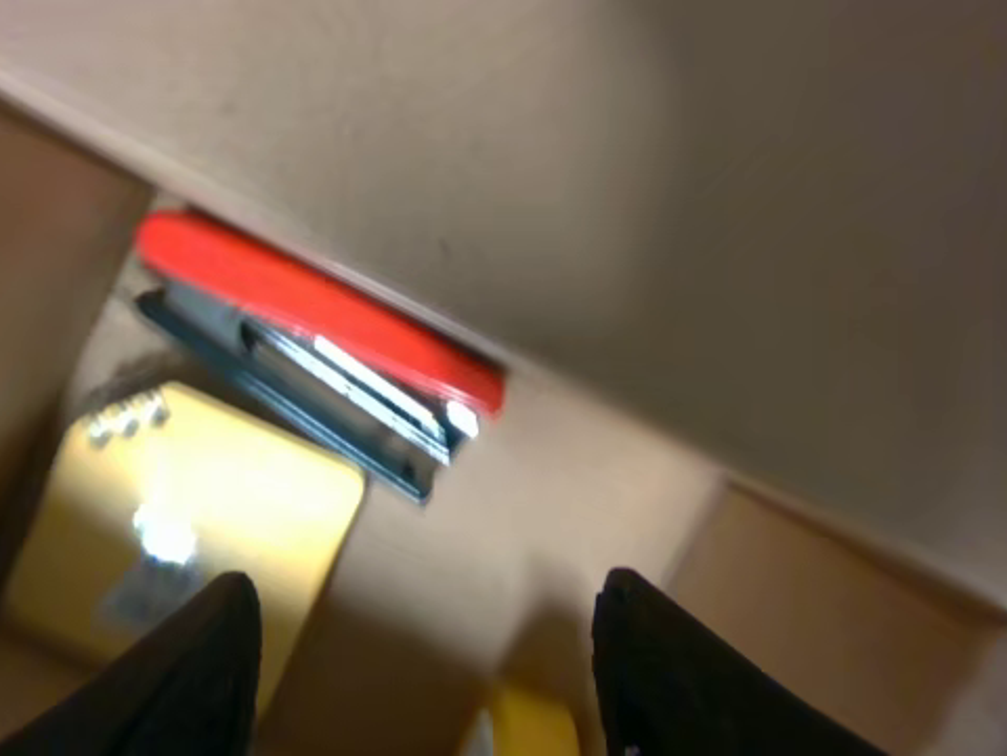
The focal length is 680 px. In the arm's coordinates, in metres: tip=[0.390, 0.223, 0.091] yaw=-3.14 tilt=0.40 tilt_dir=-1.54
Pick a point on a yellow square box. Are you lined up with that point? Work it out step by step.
Yellow square box: at (175, 534)
Spot straight below the gripper: (425, 491)
Offset right in the image ≈ -0.067 m
Offset up in the image ≈ -0.011 m
Image right, in the arm's axes = (cos(yaw), sin(yaw)) = (cos(-3.14), sin(-3.14)) = (-1.000, -0.002)
Image up, in the arm's axes = (-sin(yaw), cos(yaw)) = (0.002, -1.000)
Move = offset right × image right + offset up × image up = -0.067 × (-1.000, -0.002) + (-0.011) × (0.002, -1.000) = (0.067, 0.011) m
Target = tip + move = (0.390, 0.223) + (0.067, 0.011) = (0.457, 0.234) m
Length of the move = √(0.067² + 0.011²) = 0.068 m
Lined up (within 0.02 m)? 0.068 ≥ 0.02, so no
